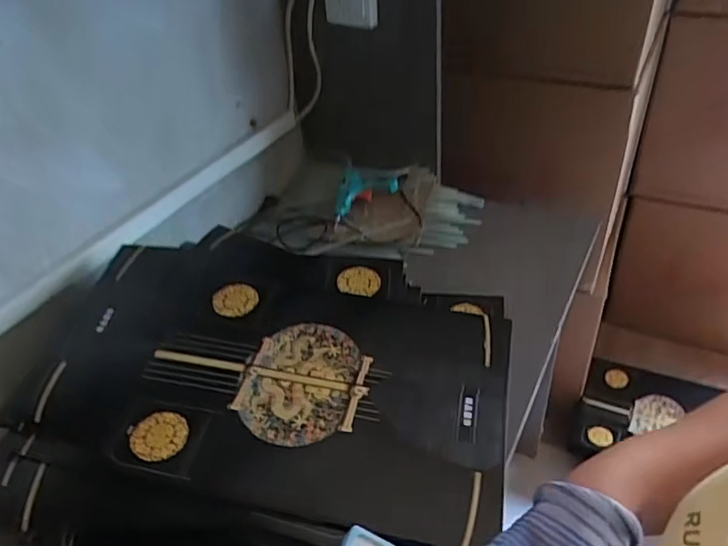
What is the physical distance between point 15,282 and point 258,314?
0.326m

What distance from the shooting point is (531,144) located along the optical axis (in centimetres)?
120.8

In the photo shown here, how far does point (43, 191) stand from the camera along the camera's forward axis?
2.427ft

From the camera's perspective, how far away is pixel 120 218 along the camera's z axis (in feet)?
2.727

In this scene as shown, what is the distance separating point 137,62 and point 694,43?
108.7 cm

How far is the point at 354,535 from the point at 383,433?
0.278 metres

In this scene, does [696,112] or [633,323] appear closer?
[696,112]

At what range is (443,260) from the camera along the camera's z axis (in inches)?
39.12

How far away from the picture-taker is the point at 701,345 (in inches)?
56.91

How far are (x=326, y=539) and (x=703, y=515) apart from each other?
336mm

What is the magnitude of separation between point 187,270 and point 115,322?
111mm

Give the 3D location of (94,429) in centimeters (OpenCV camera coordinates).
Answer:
(-27.3, 15.8, 58.0)

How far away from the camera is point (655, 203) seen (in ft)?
4.377

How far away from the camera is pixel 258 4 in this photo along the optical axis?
1.067 meters

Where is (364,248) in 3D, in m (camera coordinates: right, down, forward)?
(0.000, -0.043, 1.000)

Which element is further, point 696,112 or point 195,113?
point 696,112

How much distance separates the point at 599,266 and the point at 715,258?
1.132 feet

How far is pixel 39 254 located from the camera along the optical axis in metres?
0.759

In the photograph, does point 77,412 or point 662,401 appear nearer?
point 77,412

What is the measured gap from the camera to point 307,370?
0.625m

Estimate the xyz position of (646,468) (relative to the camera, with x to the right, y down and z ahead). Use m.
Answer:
(0.167, 0.115, 0.339)

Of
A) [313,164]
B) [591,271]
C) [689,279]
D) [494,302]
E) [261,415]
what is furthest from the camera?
[689,279]

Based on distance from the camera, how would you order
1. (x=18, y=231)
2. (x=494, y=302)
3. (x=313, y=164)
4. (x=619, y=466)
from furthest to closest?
(x=313, y=164) > (x=494, y=302) > (x=18, y=231) > (x=619, y=466)
